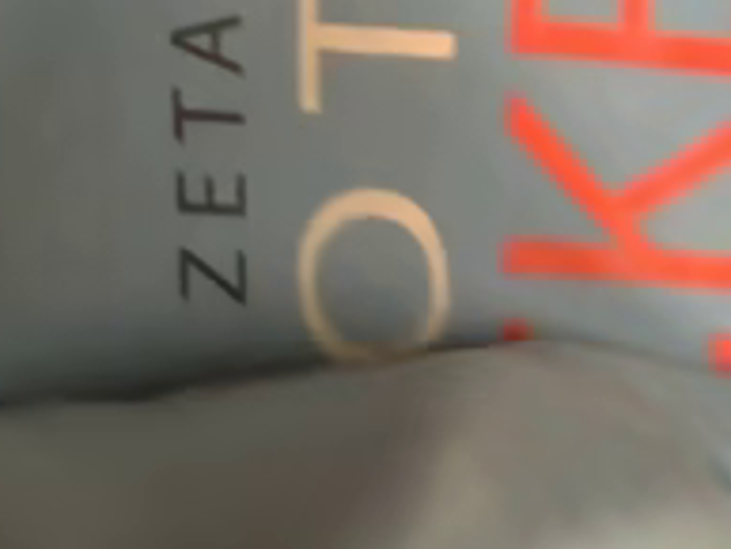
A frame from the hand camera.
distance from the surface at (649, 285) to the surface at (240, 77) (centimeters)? ~9.9cm.
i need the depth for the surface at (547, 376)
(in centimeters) ~26.4cm.
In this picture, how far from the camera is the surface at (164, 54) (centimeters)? ~24.5cm.
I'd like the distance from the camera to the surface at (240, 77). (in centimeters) ~24.9cm.
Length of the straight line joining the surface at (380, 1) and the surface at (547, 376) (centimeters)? ~8.5cm.
